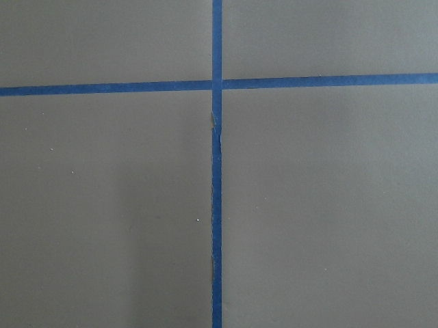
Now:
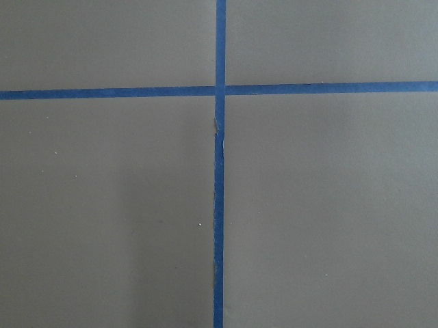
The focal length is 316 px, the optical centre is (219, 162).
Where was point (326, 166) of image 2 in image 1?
[325, 160]
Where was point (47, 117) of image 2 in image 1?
[43, 114]
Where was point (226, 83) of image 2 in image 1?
[223, 77]
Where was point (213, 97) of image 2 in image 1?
[210, 91]
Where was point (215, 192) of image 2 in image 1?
[212, 187]
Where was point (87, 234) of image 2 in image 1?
[85, 230]
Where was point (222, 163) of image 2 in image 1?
[219, 158]
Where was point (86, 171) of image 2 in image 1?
[83, 167]
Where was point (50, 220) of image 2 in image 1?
[47, 217]
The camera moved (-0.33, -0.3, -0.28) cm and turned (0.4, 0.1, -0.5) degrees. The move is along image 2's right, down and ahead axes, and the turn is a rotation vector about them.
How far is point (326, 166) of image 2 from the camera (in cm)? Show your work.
In image 1: (325, 160)
Lens distortion: small
With the camera's turn undone = (325, 160) rotated by (-0.4, -0.1, 0.5) degrees = (324, 163)
Parallax in y = 163 - 166 = -3 px, too small to triangulate
Depth by eye ≈ 32.2 cm
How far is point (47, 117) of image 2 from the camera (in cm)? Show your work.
In image 1: (43, 114)
Lens distortion: small
With the camera's turn undone = (43, 114) rotated by (-0.4, -0.1, 0.5) degrees = (43, 115)
Parallax in x = 43 - 47 = -4 px, too small to triangulate
Depth by eye ≈ 35.0 cm
